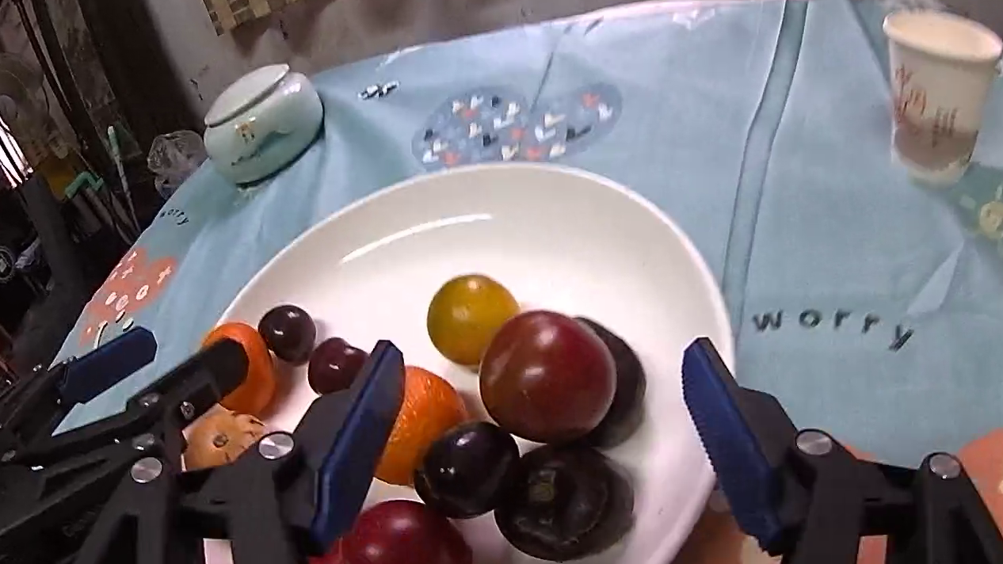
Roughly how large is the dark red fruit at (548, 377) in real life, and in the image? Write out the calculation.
True size ~ 4.1 cm
Opposite edges: (485, 353), (611, 402)
Size in the image = sqrt((611 - 485)**2 + (402 - 353)**2) = 135 px
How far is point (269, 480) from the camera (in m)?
0.062
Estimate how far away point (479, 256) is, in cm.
25.5
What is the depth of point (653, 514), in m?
0.126
